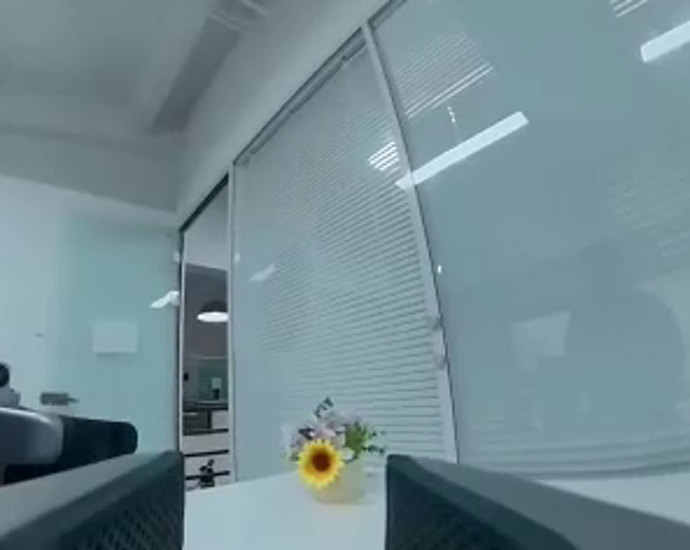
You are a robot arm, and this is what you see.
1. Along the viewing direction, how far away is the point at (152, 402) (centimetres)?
204.3 centimetres
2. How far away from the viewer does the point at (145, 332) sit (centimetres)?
216.2 centimetres
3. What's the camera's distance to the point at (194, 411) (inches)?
87.3 inches
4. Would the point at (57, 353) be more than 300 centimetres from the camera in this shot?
nope
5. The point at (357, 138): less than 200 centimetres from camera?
yep
